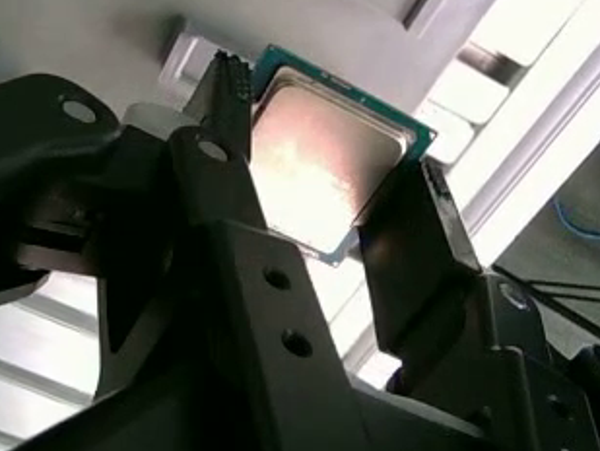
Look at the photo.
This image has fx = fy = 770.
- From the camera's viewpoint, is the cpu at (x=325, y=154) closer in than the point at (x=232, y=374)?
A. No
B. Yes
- A
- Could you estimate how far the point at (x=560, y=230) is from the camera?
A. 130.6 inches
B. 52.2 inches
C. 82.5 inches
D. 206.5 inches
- B
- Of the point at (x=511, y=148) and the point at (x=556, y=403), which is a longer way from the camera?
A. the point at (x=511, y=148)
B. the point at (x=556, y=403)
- A
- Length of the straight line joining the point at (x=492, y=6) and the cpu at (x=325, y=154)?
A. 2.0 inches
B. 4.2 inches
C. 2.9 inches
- B
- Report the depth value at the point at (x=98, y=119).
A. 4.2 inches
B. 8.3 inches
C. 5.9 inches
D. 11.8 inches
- A
